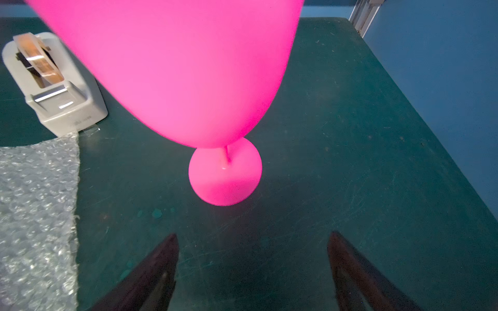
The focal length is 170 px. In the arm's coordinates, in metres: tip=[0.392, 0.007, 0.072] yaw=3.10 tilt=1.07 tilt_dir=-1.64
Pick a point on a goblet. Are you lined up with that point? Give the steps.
Goblet: pixel (189, 61)
Spot straight below the gripper: (245, 258)
Error right in the image: about -0.023 m
Error up in the image: about 0.036 m
Image right, in the arm's axes = (cos(yaw), sin(yaw)) = (cos(3.10), sin(3.10)) = (-0.999, 0.042)
Image up, in the arm's axes = (-sin(yaw), cos(yaw)) = (-0.042, -0.999)
Move = error right * image right + error up * image up = -0.023 * (-0.999, 0.042) + 0.036 * (-0.042, -0.999) = (0.021, -0.037) m
Goal = tip + move = (0.392, 0.007) + (0.021, -0.037) = (0.413, -0.030) m
Length of the move = sqrt(0.021^2 + (-0.037)^2) = 0.043 m
Lined up (within 0.02 m)? 0.043 >= 0.02, so no
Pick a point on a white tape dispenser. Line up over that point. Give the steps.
White tape dispenser: pixel (59, 87)
Spot straight below the gripper: (245, 258)
Error right in the image: about -0.188 m
Error up in the image: about 0.130 m
Image right, in the arm's axes = (cos(yaw), sin(yaw)) = (cos(3.10), sin(3.10)) = (-0.999, 0.042)
Image up, in the arm's axes = (-sin(yaw), cos(yaw)) = (-0.042, -0.999)
Move = error right * image right + error up * image up = -0.188 * (-0.999, 0.042) + 0.130 * (-0.042, -0.999) = (0.182, -0.138) m
Goal = tip + move = (0.392, 0.007) + (0.182, -0.138) = (0.574, -0.131) m
Length of the move = sqrt(0.182^2 + (-0.138)^2) = 0.228 m
Lined up already (within 0.02 m)? 0.228 >= 0.02, so no
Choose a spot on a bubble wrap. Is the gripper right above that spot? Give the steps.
Bubble wrap: pixel (44, 251)
Spot straight below the gripper: (245, 258)
Error right in the image: about -0.161 m
Error up in the image: about 0.003 m
Image right, in the arm's axes = (cos(yaw), sin(yaw)) = (cos(3.10), sin(3.10)) = (-0.999, 0.042)
Image up, in the arm's axes = (-sin(yaw), cos(yaw)) = (-0.042, -0.999)
Move = error right * image right + error up * image up = -0.161 * (-0.999, 0.042) + 0.003 * (-0.042, -0.999) = (0.161, -0.010) m
Goal = tip + move = (0.392, 0.007) + (0.161, -0.010) = (0.553, -0.003) m
Length of the move = sqrt(0.161^2 + (-0.010)^2) = 0.161 m
Lined up (within 0.02 m)? 0.161 >= 0.02, so no
